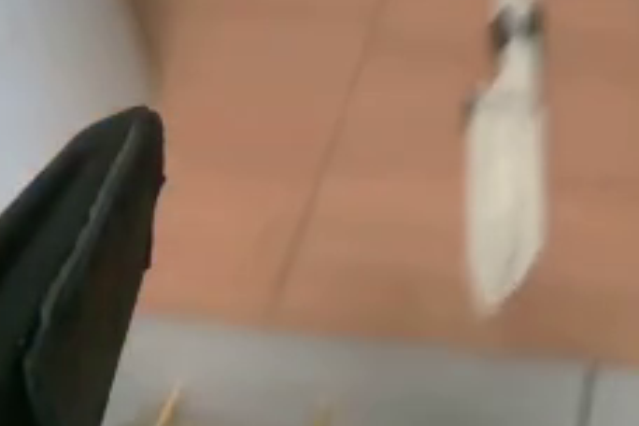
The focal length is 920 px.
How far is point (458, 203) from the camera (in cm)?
50.1
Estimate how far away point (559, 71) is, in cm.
57.7
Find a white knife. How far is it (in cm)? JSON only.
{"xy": [508, 152], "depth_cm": 50.8}
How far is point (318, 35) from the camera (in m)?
0.61
